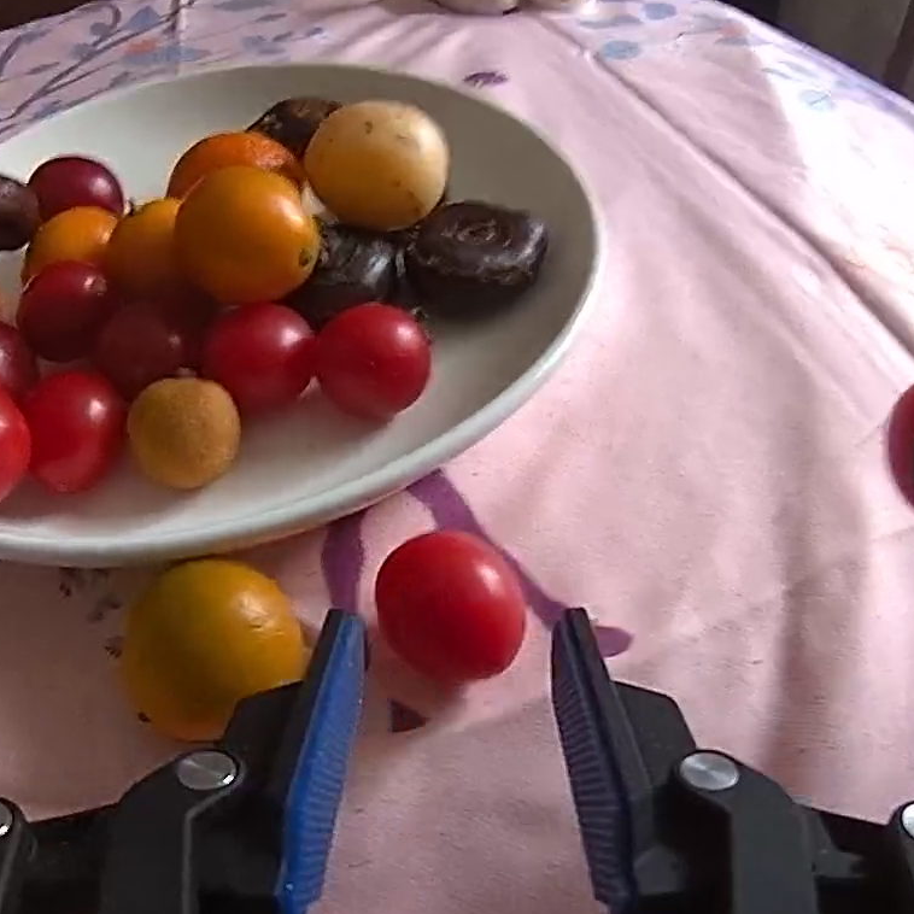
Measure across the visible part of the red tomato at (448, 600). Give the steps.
True span ~ 3.1 cm
Edges: (435, 531), (465, 680)
Apparent span = sqrt((465 - 435)**2 + (680 - 531)**2) = 152 px
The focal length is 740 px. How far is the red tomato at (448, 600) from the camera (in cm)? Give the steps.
Distance from the camera = focal length * true span / apparent span = 740 * 3.1 / 152 = 15.1 cm
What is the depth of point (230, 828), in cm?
7.3
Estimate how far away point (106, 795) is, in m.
0.133
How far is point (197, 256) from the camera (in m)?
0.175
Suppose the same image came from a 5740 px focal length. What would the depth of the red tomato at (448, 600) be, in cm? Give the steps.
Distance from the camera = focal length * true span / apparent span = 5740 * 3.1 / 152 = 117.1 cm
